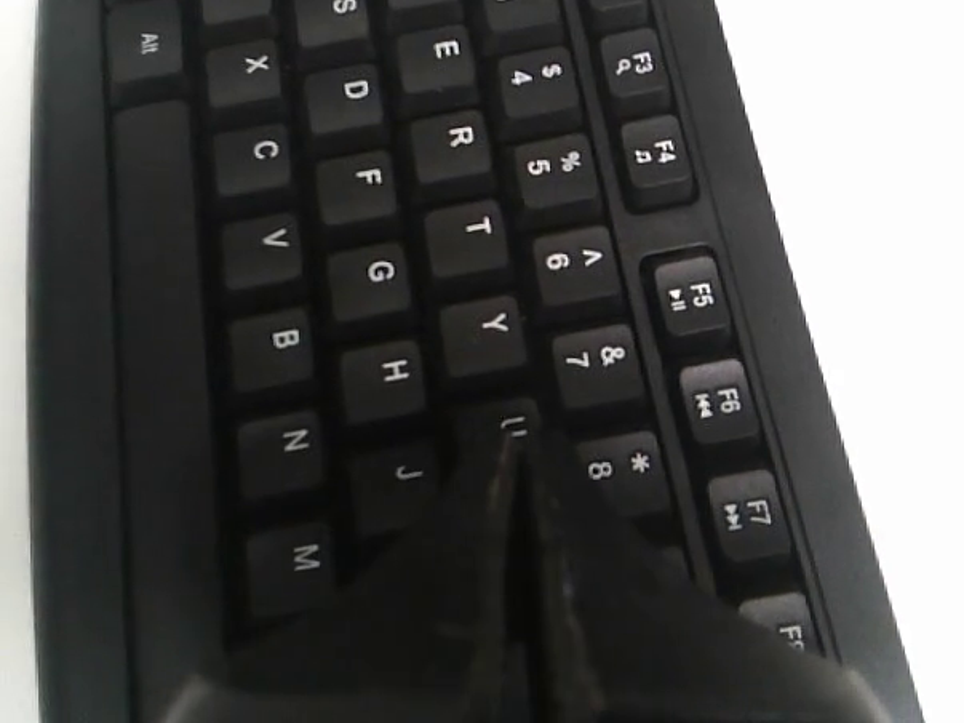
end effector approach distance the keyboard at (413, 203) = 48 mm
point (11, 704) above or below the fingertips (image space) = below
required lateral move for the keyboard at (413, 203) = left
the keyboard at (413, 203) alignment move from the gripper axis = left 20 mm; up 39 mm
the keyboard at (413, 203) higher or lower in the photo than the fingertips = higher
